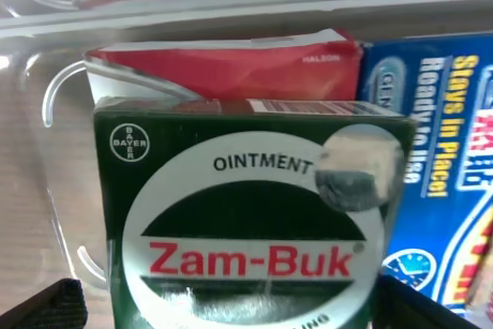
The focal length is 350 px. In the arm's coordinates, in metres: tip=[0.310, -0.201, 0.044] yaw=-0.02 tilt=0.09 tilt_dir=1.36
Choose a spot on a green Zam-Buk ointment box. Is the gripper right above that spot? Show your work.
Green Zam-Buk ointment box: pixel (248, 245)
Going straight down, the gripper lands at: (215, 295)
Error right in the image ~ 0.008 m
Error up in the image ~ 0.023 m
Image right, in the arm's axes = (cos(yaw), sin(yaw)) = (cos(-0.02), sin(-0.02)) = (1.000, -0.020)
Image up, in the arm's axes = (-sin(yaw), cos(yaw)) = (0.020, 1.000)
Move = error right * image right + error up * image up = 0.008 * (1.000, -0.020) + 0.023 * (0.020, 1.000) = (0.008, 0.023) m
Goal = tip + move = (0.310, -0.201) + (0.008, 0.023) = (0.318, -0.178) m
Length of the move = sqrt(0.008**2 + 0.023**2) = 0.024 m
Lined up (within 0.02 m)? 0.024 >= 0.02, so no
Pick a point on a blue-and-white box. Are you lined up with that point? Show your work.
Blue-and-white box: pixel (458, 118)
Going straight down, the gripper lands at: (215, 295)
Error right in the image ~ 0.071 m
Error up in the image ~ 0.045 m
Image right, in the arm's axes = (cos(yaw), sin(yaw)) = (cos(-0.02), sin(-0.02)) = (1.000, -0.020)
Image up, in the arm's axes = (-sin(yaw), cos(yaw)) = (0.020, 1.000)
Move = error right * image right + error up * image up = 0.071 * (1.000, -0.020) + 0.045 * (0.020, 1.000) = (0.072, 0.044) m
Goal = tip + move = (0.310, -0.201) + (0.072, 0.044) = (0.382, -0.157) m
Length of the move = sqrt(0.072**2 + 0.044**2) = 0.084 m
Lined up (within 0.02 m)? 0.084 >= 0.02, so no
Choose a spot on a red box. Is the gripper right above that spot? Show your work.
Red box: pixel (227, 65)
Going straight down, the gripper lands at: (215, 295)
Error right in the image ~ 0.004 m
Error up in the image ~ 0.059 m
Image right, in the arm's axes = (cos(yaw), sin(yaw)) = (cos(-0.02), sin(-0.02)) = (1.000, -0.020)
Image up, in the arm's axes = (-sin(yaw), cos(yaw)) = (0.020, 1.000)
Move = error right * image right + error up * image up = 0.004 * (1.000, -0.020) + 0.059 * (0.020, 1.000) = (0.005, 0.059) m
Goal = tip + move = (0.310, -0.201) + (0.005, 0.059) = (0.315, -0.142) m
Length of the move = sqrt(0.005**2 + 0.059**2) = 0.059 m
Lined up (within 0.02 m)? 0.059 >= 0.02, so no
